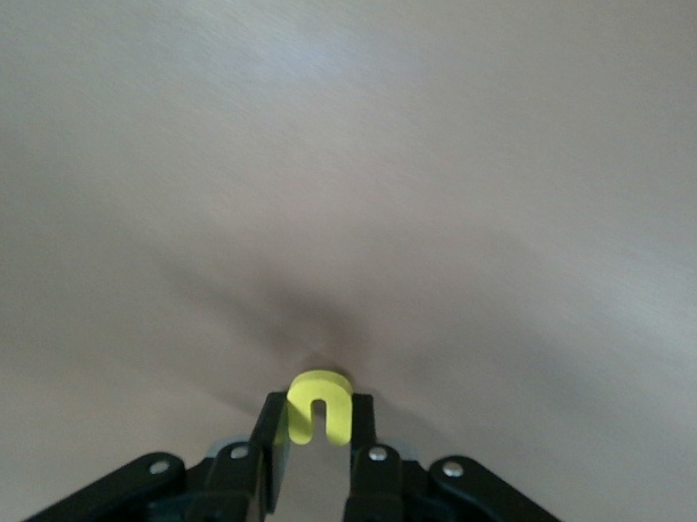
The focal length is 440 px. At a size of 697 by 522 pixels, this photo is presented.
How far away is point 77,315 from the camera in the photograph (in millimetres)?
167

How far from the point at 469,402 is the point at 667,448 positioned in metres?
0.08

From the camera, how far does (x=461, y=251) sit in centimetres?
15.7

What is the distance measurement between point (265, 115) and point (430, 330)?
96mm

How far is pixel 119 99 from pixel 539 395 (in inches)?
7.33

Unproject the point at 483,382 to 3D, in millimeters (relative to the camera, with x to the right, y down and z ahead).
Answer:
(51, 46, 166)

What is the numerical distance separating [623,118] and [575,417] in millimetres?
110

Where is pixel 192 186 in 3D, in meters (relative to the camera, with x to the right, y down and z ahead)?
(-0.055, -0.026, 0.157)

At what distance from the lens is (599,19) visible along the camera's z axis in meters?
0.14

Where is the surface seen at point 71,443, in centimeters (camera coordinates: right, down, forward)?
(-11.2, 7.4, 17.8)

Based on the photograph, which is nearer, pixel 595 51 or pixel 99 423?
pixel 595 51

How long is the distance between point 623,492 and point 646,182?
121 millimetres

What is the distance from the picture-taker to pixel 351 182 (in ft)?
0.51

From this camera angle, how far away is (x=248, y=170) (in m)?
0.15

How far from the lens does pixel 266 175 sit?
0.509 feet

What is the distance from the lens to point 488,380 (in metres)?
0.17

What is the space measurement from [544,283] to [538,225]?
21 mm

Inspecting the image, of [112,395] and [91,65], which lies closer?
[91,65]

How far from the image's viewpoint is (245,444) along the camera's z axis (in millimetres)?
121

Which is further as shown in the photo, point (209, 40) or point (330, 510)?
point (330, 510)

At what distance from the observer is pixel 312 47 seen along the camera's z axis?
0.15 metres
